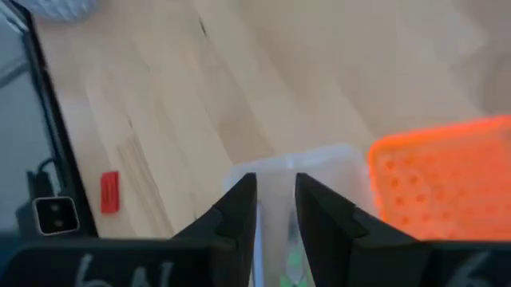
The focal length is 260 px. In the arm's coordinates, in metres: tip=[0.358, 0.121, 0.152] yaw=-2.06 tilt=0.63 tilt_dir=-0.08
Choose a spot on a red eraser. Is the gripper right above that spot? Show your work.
Red eraser: at (110, 206)
Going straight down, the gripper lands at: (311, 197)
Gap right in the image ≈ -0.234 m
Gap up in the image ≈ -0.011 m
Image right, in the arm's axes = (cos(yaw), sin(yaw)) = (cos(-2.06), sin(-2.06)) = (-0.470, -0.883)
Image up, in the arm's axes = (-sin(yaw), cos(yaw)) = (0.883, -0.470)
Move = gap right × image right + gap up × image up = -0.234 × (-0.470, -0.883) + (-0.011) × (0.883, -0.470) = (0.100, 0.212) m
New position = tip + move = (0.358, 0.121) + (0.100, 0.212) = (0.458, 0.333) m
Distance to move = √(0.100² + 0.212²) = 0.234 m
Lined up (within 0.02 m)? 0.234 ≥ 0.02, so no
